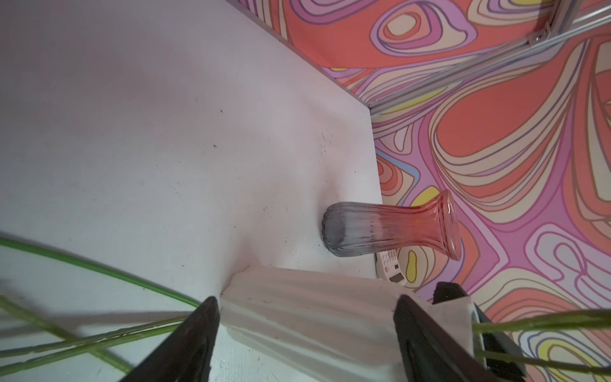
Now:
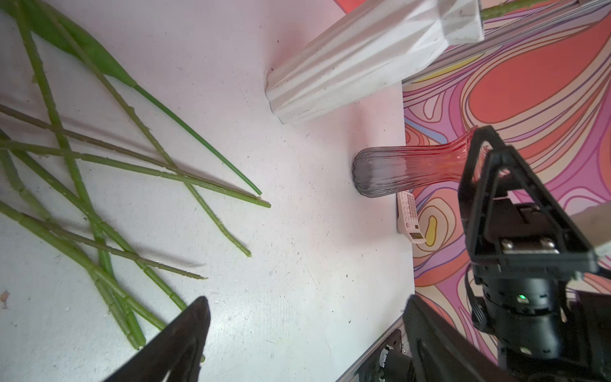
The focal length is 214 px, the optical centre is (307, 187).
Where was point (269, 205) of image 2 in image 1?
hidden
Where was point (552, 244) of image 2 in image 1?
moved
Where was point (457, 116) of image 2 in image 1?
[427, 148]
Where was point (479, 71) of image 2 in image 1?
[444, 104]
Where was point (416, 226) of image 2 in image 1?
[396, 266]
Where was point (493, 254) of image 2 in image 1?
moved
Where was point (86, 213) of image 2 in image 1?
out of view
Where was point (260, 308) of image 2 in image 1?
out of view
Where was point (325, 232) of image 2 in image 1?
hidden
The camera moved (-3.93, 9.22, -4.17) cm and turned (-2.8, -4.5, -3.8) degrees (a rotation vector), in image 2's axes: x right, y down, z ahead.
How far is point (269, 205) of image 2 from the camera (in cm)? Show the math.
Match in image 1: hidden, so can't triangulate
Depth ≈ 29.5 cm
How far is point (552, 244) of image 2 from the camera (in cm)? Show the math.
Match in image 1: it moved, so can't triangulate
Depth ≈ 15.1 cm
